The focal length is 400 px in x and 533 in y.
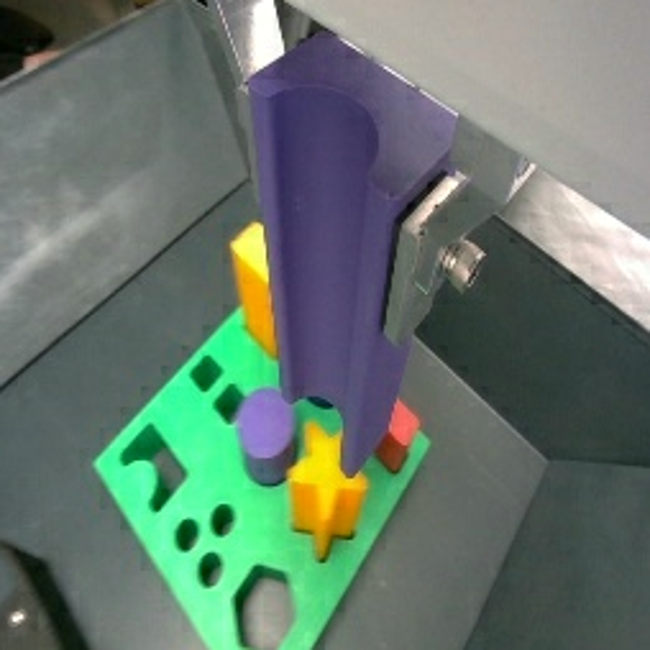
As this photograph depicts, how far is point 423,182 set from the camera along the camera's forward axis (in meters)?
0.116

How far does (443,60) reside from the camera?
0.068m

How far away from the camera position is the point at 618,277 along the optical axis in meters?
0.433

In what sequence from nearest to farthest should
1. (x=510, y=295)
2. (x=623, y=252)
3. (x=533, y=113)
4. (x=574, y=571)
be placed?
(x=533, y=113) → (x=574, y=571) → (x=510, y=295) → (x=623, y=252)

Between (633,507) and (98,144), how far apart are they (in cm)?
64.8

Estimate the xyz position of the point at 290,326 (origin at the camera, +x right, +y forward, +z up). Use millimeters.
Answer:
(-18, 211, -1)

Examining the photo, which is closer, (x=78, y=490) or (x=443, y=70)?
(x=443, y=70)

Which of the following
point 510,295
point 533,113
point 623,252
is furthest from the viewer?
point 623,252

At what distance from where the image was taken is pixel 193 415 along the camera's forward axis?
393 mm

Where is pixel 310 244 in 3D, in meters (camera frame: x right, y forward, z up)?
(-0.006, 0.180, 0.027)

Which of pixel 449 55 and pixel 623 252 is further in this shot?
pixel 623 252

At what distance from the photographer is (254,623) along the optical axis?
0.360 m

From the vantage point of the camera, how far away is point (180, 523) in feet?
1.150

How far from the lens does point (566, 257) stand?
1.437 ft

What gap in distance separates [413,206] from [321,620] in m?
0.292

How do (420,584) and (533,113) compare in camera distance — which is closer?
(533,113)

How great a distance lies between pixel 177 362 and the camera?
473 millimetres

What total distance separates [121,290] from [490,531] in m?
0.487

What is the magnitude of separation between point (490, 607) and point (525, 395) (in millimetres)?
165

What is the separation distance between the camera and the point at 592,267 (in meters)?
0.437

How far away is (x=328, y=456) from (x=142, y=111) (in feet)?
1.483

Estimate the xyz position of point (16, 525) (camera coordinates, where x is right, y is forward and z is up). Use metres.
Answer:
(-0.308, 0.389, -0.151)

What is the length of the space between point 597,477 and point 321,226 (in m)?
0.374
